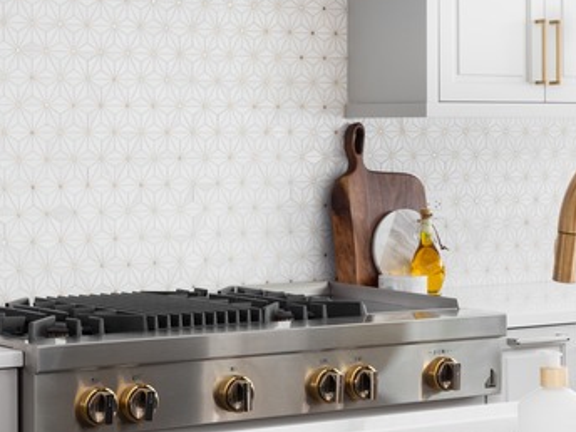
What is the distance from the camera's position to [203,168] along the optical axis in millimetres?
4208

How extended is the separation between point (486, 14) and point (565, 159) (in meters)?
0.83

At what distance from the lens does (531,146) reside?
4.81 m

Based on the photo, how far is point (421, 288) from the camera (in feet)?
14.1

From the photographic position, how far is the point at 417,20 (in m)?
4.14

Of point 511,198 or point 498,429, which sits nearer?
point 498,429

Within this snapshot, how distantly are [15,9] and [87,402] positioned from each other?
1142mm

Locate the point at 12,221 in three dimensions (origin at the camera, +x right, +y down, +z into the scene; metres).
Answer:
(-0.68, 0.01, 3.91)

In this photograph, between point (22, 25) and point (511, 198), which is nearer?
point (22, 25)

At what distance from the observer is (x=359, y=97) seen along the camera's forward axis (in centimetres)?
439

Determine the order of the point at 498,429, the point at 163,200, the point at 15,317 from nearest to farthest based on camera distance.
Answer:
the point at 498,429
the point at 15,317
the point at 163,200

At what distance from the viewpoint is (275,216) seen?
4347 millimetres

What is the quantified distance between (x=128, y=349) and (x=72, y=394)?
0.15 m

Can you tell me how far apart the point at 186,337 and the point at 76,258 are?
770 mm

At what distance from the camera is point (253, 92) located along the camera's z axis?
14.0 ft

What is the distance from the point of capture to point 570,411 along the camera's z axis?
1765 mm

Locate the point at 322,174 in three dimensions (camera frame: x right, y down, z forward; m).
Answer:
(0.09, -0.11, 4.42)

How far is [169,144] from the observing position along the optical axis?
415 cm

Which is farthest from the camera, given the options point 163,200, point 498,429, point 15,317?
point 163,200

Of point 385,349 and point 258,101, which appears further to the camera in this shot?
point 258,101

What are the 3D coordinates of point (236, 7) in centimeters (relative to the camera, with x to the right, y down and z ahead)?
(-14, -55, 424)

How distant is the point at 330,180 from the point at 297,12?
47cm

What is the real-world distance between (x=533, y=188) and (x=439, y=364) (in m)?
1.25
